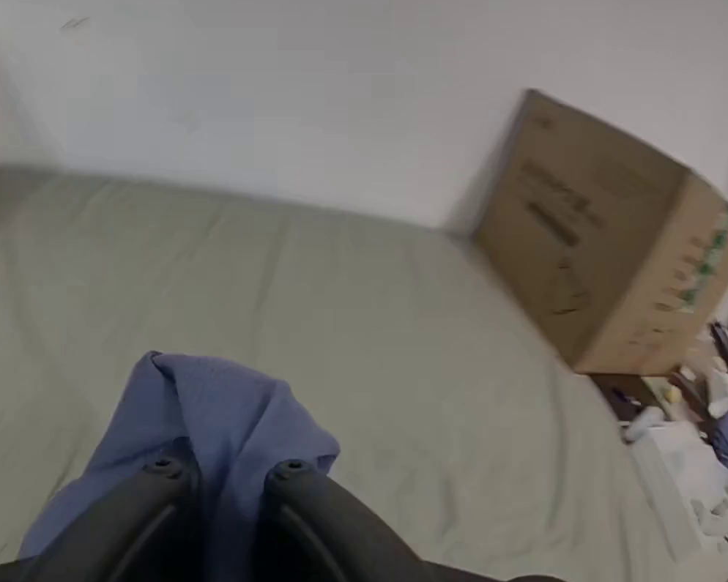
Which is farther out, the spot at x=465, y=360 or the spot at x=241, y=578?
The spot at x=465, y=360.
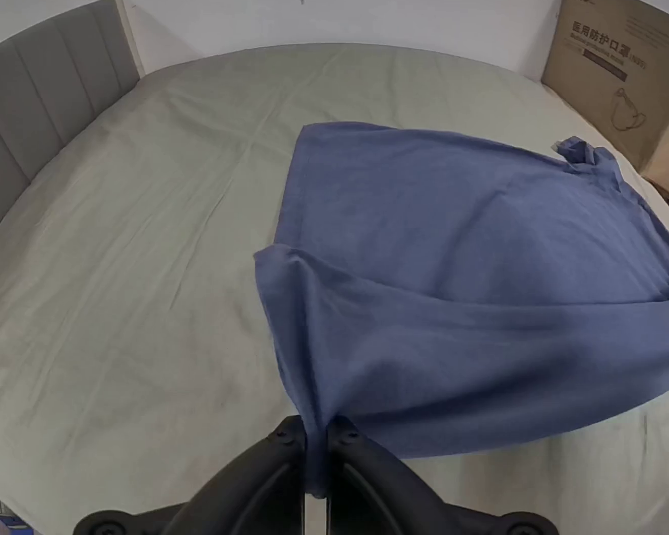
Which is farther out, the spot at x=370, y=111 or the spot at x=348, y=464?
The spot at x=370, y=111.
